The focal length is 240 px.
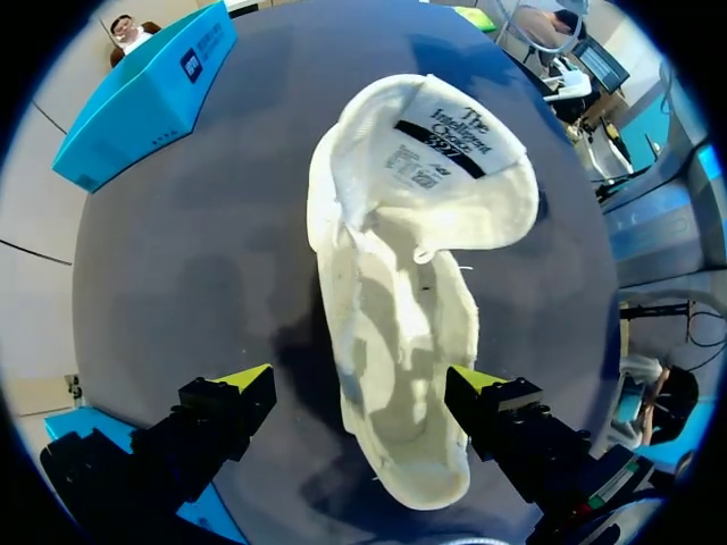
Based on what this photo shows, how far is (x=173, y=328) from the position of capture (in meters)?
0.195

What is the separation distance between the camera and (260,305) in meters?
0.204

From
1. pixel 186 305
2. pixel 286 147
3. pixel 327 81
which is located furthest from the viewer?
pixel 327 81

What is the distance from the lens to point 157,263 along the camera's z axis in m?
0.205

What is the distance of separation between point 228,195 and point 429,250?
21.7cm

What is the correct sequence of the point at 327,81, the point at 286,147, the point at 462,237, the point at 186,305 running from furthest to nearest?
the point at 327,81 > the point at 286,147 > the point at 186,305 > the point at 462,237

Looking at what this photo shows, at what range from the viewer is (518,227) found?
6.8 cm

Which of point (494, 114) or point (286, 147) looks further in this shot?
point (494, 114)

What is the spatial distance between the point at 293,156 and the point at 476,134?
222 mm

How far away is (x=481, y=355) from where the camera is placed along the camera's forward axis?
0.672ft

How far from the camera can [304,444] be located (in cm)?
18.5

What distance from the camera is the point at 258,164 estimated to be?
0.226m

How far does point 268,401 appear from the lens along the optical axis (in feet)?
0.303

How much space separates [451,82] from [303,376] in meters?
0.444

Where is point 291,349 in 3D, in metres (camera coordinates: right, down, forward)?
(-0.062, 0.063, 0.200)

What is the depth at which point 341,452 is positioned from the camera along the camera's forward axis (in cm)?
18.6

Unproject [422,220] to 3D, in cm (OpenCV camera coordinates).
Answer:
(3.1, -2.9, 11.7)

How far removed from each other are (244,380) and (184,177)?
282mm

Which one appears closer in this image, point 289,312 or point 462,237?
point 462,237

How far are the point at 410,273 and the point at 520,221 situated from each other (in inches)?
5.52

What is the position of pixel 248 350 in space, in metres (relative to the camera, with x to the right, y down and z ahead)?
(-0.104, 0.066, 0.197)

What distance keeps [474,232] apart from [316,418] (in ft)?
0.652

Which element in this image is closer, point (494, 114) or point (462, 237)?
point (462, 237)
